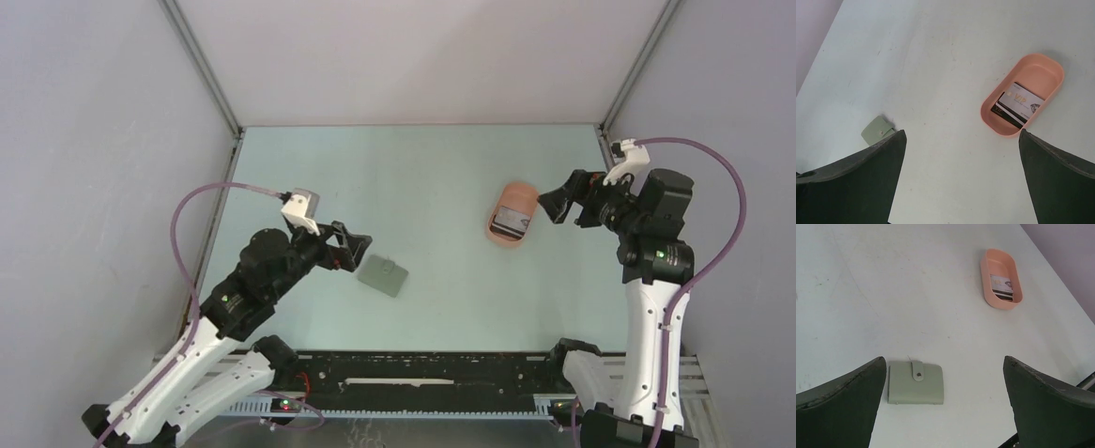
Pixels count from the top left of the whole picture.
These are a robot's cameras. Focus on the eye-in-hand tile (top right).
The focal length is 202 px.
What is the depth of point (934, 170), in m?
0.471
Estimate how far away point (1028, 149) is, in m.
0.128
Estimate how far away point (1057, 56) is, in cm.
45.0
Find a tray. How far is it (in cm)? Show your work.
Pixel: (1044, 58)
Edges: (992, 129), (1053, 60)
Apparent span = sqrt((1053 - 992)**2 + (129 - 60)**2) = 92 px
Real span ~ 19.1 cm
Depth = focal length * real span / apparent span = 202 * 19.1 / 92 = 41.9 cm
